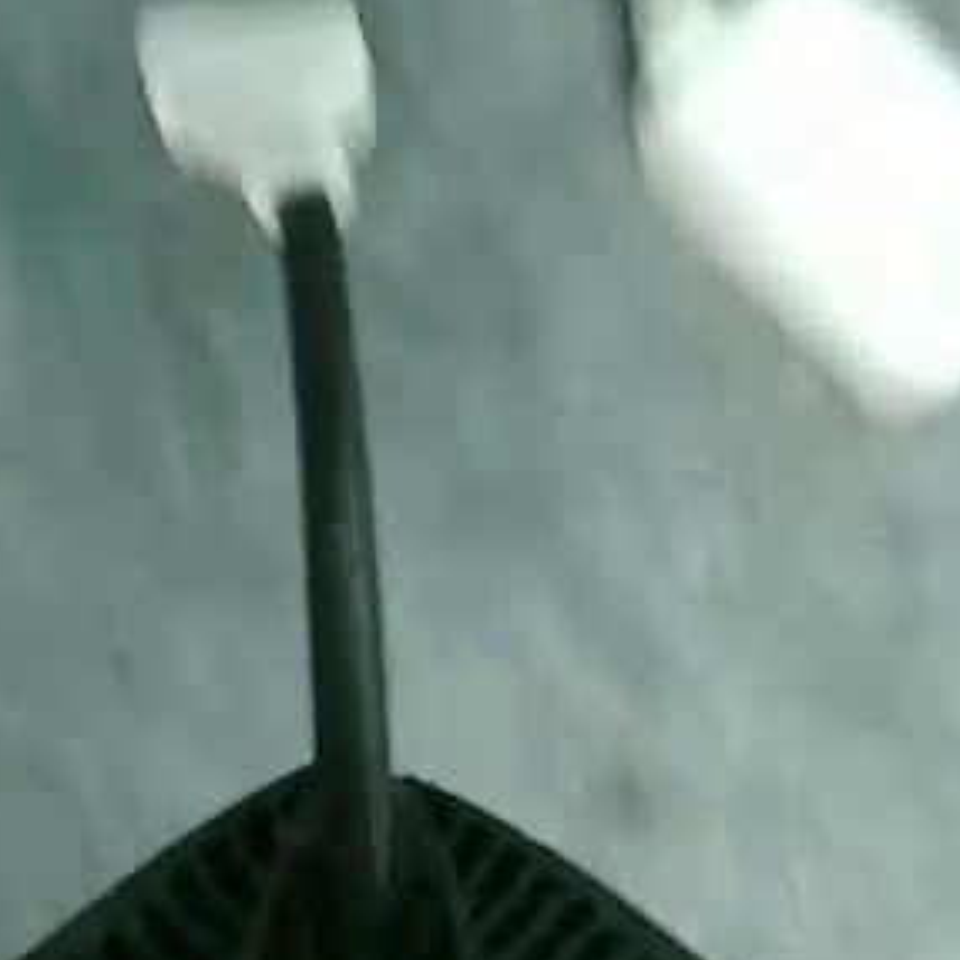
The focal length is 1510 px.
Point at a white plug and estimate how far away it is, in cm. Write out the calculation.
Position in the image: (817, 146)
Opposite edges: (726, 266), (939, 47)
Size in pixels = sqrt((939 - 726)^2 + (266 - 47)^2) = 305 px
True size ≈ 3.5 cm
Distance from the camera = focal length * true size / size in pixels = 1510 * 3.5 / 305 = 17.3 cm
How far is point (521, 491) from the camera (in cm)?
18.1
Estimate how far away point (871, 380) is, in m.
0.18
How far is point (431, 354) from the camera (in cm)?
18.1
